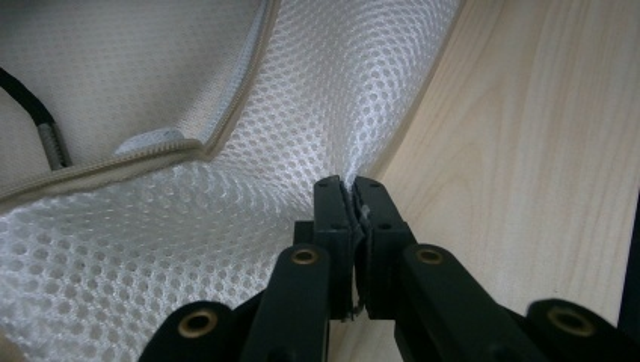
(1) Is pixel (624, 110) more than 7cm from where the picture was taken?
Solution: yes
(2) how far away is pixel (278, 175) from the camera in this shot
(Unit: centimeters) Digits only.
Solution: 10
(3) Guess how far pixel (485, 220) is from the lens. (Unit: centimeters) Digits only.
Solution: 12
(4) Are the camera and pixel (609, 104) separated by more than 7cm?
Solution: yes
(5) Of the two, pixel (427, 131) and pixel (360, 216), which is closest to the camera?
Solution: pixel (360, 216)
